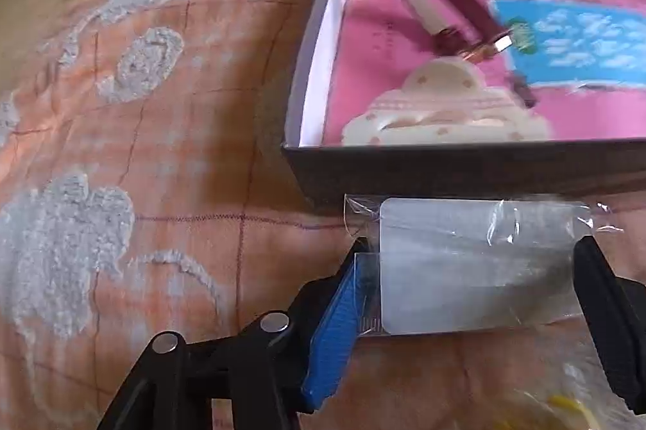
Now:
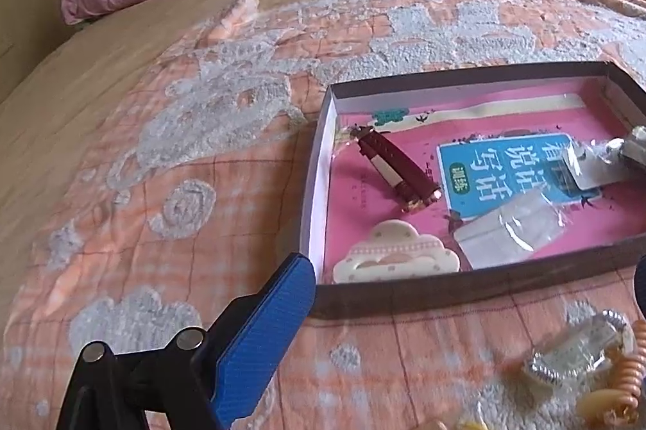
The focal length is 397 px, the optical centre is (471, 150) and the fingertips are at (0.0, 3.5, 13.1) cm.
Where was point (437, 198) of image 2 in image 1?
[497, 51]
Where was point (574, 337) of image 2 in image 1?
out of view
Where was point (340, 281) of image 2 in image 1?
[355, 144]
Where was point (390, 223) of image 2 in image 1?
[444, 65]
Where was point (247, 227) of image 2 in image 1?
[219, 81]
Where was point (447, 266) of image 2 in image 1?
[531, 133]
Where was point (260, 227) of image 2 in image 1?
[237, 80]
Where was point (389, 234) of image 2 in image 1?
[439, 82]
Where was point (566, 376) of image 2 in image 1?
out of view
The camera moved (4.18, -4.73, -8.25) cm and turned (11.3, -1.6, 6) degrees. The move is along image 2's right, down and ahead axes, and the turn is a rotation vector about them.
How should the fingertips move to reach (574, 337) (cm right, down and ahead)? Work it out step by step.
Match in image 1: out of view, so can't triangulate
Depth: about 20.4 cm
Right of the camera: about 5.9 cm
Down from the camera: about 10.7 cm
Offset = (right, down, depth) - fingertips = (5.9, 10.7, 20.4) - (0.0, 3.5, 13.1) = (5.9, 7.2, 7.3) cm
Between the fingers? no
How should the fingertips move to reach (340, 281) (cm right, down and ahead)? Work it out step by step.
Match in image 1: (355, 144)
Lens distortion: too large to triangulate
Depth: about 21.3 cm
Right of the camera: about -7.7 cm
Down from the camera: about 7.6 cm
Offset = (right, down, depth) - fingertips = (-7.7, 7.6, 21.3) - (0.0, 3.5, 13.1) = (-7.7, 4.1, 8.2) cm
Between the fingers? no
